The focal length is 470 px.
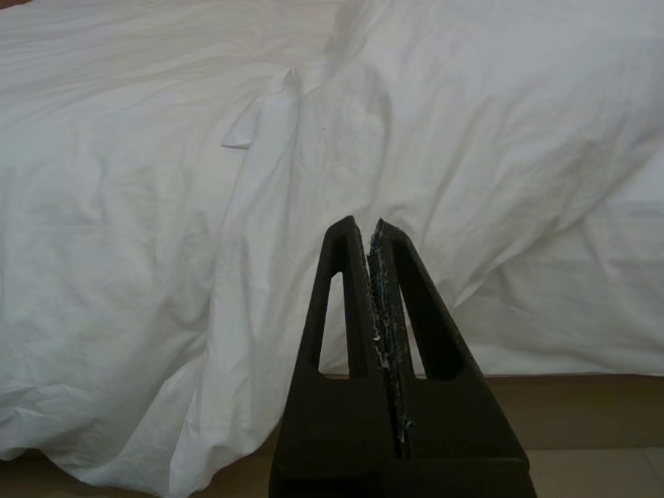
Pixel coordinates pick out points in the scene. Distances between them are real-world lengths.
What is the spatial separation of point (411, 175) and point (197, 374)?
0.952ft

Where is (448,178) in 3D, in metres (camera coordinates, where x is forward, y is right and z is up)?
(0.400, 0.099, 0.060)

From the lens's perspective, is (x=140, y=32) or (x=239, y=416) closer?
(x=239, y=416)

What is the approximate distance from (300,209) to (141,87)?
0.988 ft

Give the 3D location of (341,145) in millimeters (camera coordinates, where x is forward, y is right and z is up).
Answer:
(422, 9, 93)

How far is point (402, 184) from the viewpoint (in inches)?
15.58

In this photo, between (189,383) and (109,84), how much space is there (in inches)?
14.89

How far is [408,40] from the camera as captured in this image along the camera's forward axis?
453 mm

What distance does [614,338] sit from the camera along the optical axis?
53.0 cm

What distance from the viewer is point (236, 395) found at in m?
0.433

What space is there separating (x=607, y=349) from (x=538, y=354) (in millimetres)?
76

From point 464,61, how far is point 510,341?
31.7cm

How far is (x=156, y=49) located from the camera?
748 mm

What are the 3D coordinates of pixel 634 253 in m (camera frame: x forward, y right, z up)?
(0.482, 0.313, -0.005)

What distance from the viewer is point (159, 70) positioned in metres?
0.644

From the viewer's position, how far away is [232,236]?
1.459ft

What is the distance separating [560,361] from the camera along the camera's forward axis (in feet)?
1.834

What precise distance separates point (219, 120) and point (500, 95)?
29.3 cm

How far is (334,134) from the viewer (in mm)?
427

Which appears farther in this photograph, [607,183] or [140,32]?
[140,32]

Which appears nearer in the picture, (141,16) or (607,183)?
(607,183)
